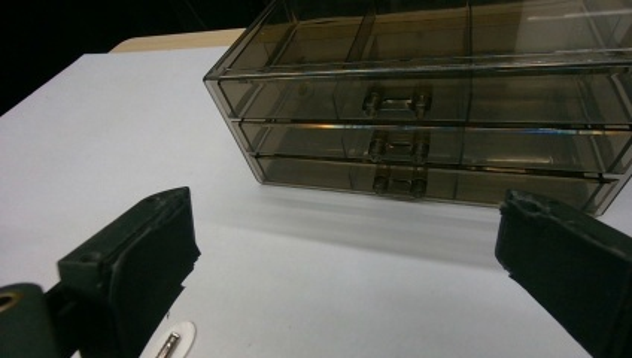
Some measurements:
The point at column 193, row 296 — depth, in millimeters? 220
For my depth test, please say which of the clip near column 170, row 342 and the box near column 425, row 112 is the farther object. clip
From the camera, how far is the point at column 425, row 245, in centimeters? 20.7
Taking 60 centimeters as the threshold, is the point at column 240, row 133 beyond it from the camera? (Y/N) N
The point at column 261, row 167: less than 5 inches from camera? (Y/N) N
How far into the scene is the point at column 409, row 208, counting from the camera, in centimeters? 22.7
